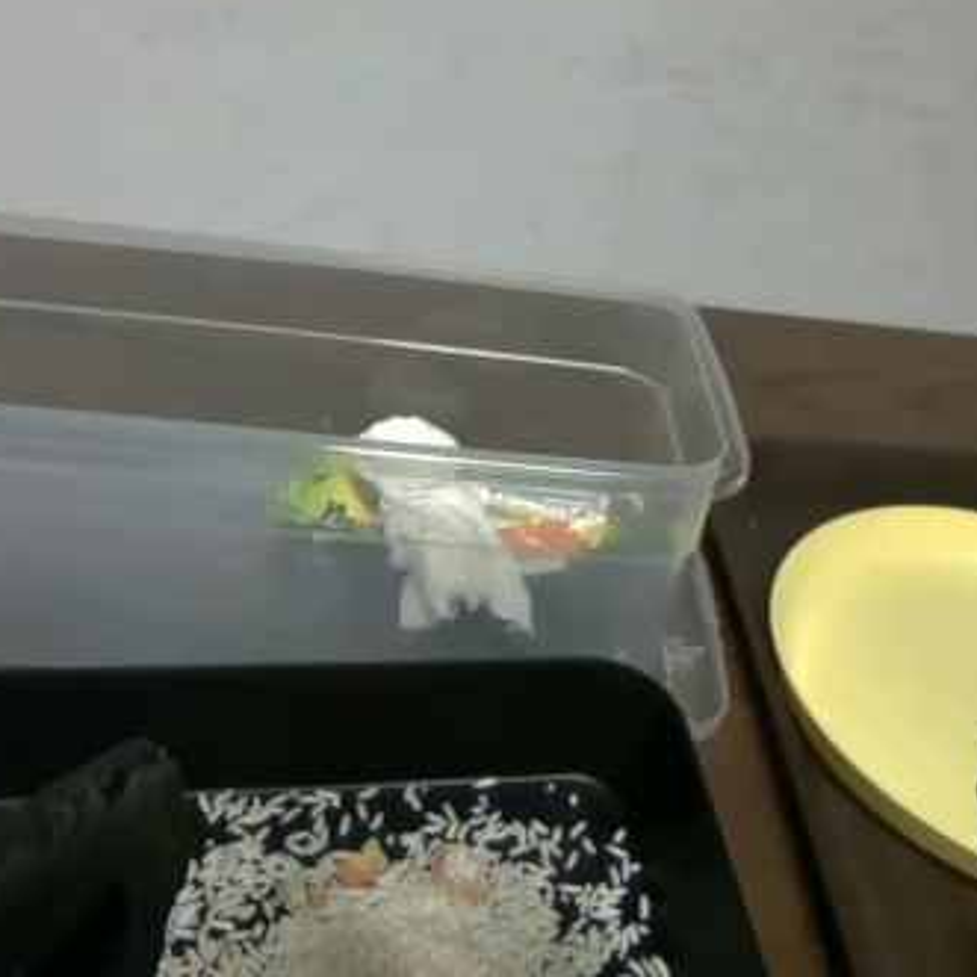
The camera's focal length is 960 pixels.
Please estimate how far the yellow plate seen at column 969, row 633 lies ahead of the gripper tips along its pointing axis. No need to be exact.
229 millimeters
left shift needed to align gripper with the yellow plate seen at column 969, row 633? (yes/no)
No
